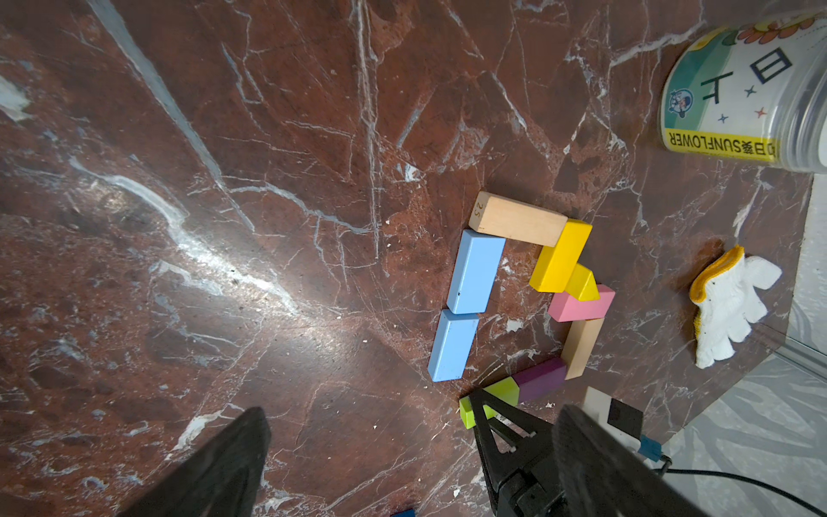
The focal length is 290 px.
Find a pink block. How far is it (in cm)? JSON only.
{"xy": [567, 309], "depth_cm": 26.7}
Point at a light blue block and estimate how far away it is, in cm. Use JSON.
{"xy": [480, 248], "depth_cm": 20.8}
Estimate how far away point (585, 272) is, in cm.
23.9
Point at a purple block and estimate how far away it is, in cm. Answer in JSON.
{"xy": [541, 379], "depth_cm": 30.3}
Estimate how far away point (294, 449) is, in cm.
25.0
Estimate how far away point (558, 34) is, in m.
0.177
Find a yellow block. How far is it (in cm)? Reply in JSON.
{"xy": [558, 259], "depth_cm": 23.8}
